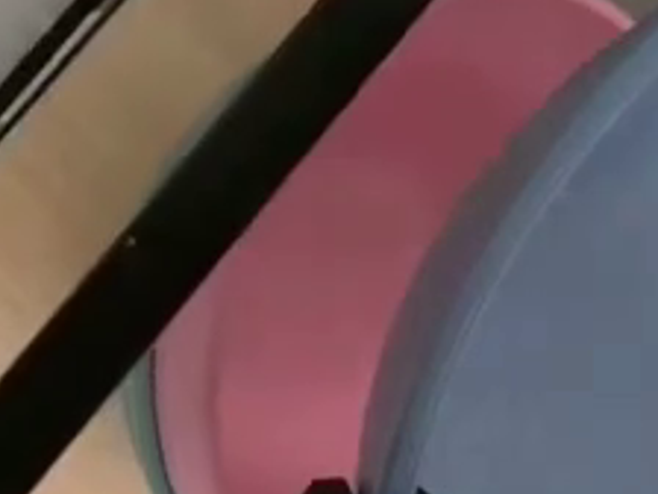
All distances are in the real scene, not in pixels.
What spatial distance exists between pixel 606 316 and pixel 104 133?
0.517ft

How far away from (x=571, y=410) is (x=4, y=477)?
0.240 ft

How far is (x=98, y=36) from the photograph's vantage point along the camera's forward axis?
24.2 centimetres

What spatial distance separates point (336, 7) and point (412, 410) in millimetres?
57

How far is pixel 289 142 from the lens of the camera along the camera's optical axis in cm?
11.7

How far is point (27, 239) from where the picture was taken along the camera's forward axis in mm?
239

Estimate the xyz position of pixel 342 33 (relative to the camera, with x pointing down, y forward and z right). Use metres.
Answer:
(-0.026, 0.121, 0.001)

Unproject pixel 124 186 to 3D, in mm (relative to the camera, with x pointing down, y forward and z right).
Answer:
(-15, 251, -54)

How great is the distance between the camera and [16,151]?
23.4 centimetres

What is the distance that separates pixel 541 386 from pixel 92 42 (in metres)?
0.16

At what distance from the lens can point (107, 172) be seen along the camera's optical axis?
248 millimetres

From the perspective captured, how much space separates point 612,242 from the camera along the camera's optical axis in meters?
0.12

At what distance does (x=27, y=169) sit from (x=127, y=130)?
28mm

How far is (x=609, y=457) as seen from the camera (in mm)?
132

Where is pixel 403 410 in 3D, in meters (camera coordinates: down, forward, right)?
(0.015, 0.088, 0.007)

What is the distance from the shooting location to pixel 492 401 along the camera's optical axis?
0.12 m

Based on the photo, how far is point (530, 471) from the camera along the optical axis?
12.5 cm

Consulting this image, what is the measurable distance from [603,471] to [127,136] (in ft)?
0.53
